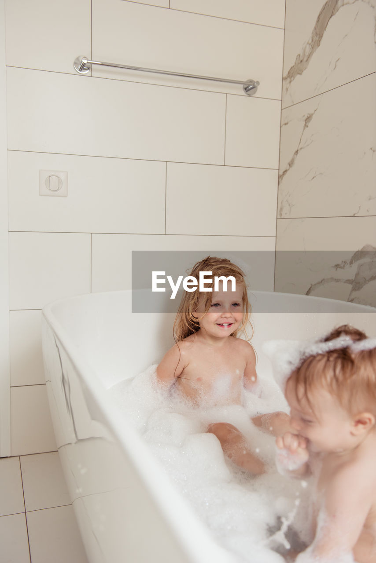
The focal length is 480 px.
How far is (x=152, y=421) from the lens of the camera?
4.04ft

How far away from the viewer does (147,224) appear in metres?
1.76

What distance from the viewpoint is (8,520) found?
1.33 metres

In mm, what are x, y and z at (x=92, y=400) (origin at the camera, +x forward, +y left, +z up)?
(673, 135, -167)

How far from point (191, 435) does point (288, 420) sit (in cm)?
30

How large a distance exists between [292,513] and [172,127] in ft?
4.67

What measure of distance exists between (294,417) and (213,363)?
2.53 feet

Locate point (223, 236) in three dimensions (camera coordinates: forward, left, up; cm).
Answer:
(187, -14, 18)

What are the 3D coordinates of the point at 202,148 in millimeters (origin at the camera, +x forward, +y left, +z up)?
(1805, -56, 502)

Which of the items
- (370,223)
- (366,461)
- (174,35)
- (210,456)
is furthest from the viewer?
(174,35)

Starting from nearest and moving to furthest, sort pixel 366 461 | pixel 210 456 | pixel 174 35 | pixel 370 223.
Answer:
pixel 366 461 → pixel 210 456 → pixel 370 223 → pixel 174 35

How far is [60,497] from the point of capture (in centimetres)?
145

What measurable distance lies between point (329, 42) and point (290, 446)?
1444 mm

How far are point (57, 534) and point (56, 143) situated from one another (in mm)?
1203

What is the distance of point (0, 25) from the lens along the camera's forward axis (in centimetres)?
153

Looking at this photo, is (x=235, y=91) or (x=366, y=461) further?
(x=235, y=91)

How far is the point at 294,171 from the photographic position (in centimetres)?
183

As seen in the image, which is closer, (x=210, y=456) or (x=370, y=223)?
(x=210, y=456)

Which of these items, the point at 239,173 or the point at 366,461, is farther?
the point at 239,173

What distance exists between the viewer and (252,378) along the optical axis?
1446 mm

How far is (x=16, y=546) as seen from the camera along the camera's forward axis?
122 centimetres

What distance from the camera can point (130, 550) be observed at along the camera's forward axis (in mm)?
529

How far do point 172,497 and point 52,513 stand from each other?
1100 mm
